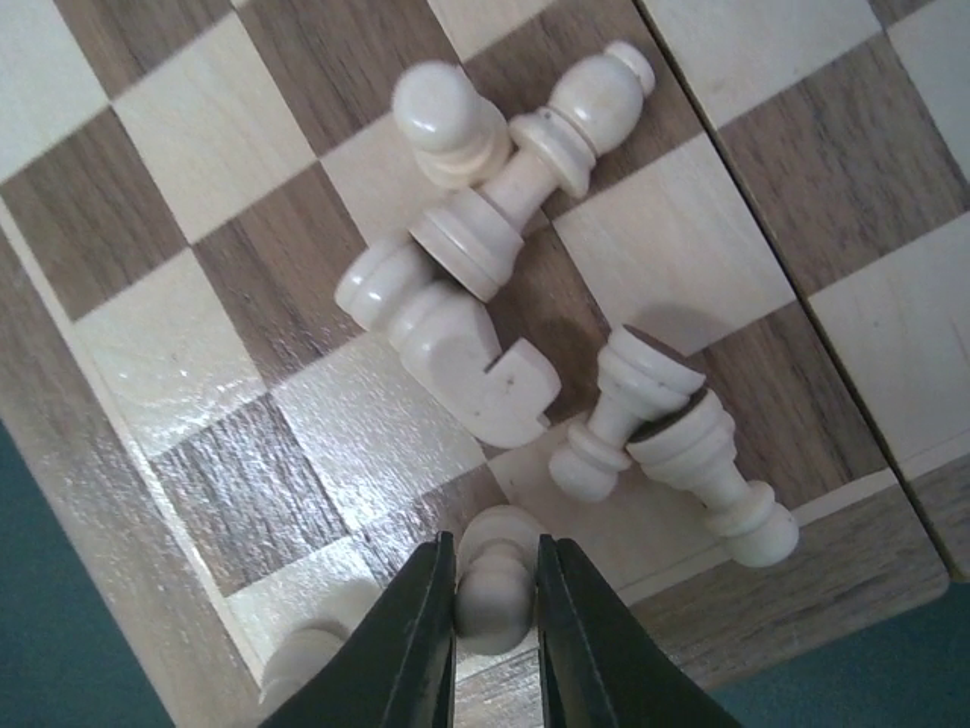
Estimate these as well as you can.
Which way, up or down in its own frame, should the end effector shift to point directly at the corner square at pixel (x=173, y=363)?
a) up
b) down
a)
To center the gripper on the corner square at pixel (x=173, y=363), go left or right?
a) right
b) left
b)
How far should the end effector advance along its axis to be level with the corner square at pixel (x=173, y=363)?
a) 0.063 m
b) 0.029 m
b)
